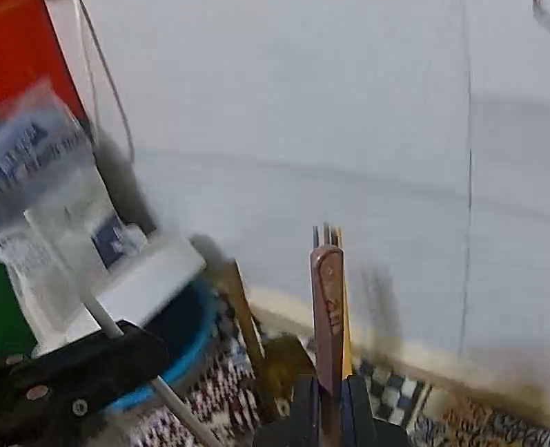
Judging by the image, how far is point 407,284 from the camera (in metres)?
0.30

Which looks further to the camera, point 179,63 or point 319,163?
point 179,63

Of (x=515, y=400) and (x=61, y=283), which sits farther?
(x=61, y=283)

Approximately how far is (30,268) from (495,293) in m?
0.36

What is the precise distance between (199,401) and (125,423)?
0.08 metres

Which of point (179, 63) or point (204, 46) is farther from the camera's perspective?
point (179, 63)

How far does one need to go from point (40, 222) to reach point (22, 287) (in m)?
0.06

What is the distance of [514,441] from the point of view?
264mm

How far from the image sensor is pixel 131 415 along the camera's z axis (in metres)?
0.39

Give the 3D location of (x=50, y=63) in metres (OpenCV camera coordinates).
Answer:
(-0.255, -0.187, 0.409)

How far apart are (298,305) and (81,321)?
206 millimetres

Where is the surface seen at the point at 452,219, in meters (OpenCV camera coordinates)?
(0.107, -0.005, 0.243)

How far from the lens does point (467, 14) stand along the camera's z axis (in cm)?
17.0

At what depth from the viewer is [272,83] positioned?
274 millimetres

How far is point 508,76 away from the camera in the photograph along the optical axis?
17.4cm

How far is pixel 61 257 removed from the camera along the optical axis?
342 mm

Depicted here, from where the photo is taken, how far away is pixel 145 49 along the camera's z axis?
0.33 m
